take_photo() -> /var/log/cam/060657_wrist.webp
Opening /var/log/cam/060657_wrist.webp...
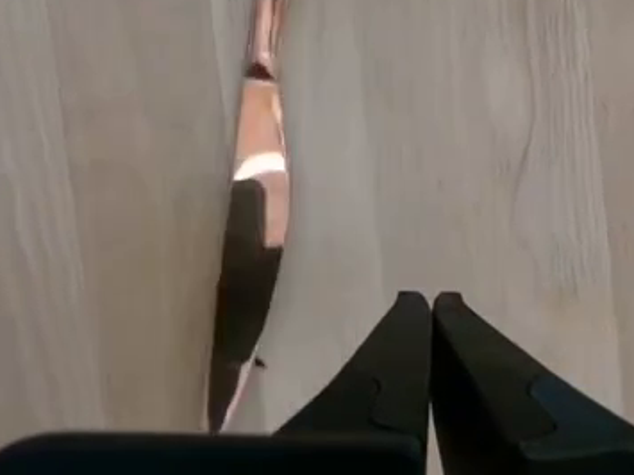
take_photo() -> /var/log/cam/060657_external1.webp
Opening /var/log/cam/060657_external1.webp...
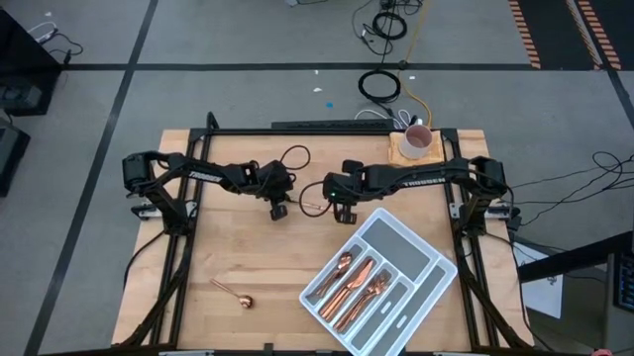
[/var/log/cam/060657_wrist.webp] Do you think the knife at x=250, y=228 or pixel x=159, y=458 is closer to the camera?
pixel x=159, y=458
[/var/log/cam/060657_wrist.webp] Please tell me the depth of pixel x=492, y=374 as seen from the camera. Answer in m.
0.071 metres
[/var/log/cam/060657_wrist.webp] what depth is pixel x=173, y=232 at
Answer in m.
0.187 metres
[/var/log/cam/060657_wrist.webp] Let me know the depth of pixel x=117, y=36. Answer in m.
0.180 metres
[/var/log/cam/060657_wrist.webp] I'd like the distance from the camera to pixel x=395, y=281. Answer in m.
0.202 metres
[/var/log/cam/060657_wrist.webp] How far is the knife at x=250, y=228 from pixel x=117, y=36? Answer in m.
0.072 metres
